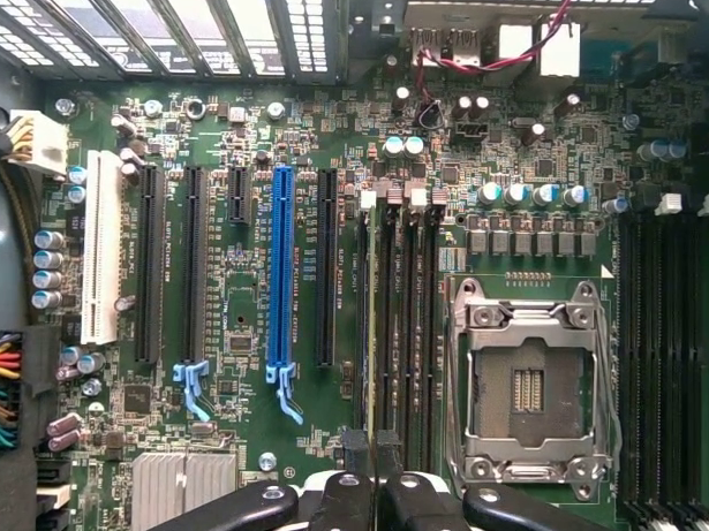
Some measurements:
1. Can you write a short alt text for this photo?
A robot gripper reaches over a green computer motherboard with expansion slots, memory slots and a processor socket.
2. How far is the silver processor socket @ (532, 385) from the green motherboard @ (233, 323) in inches? Format: JSON
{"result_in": 5.6}
3. How far off is the surface at (452, 408) from whoever took this picture in inches? Format: JSON
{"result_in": 8.3}
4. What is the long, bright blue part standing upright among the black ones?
An expansion card slot
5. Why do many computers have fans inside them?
Fans move air through the computer to carry heat away from its parts.
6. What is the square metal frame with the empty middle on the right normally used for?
It holds a processor firmly in place on the board.
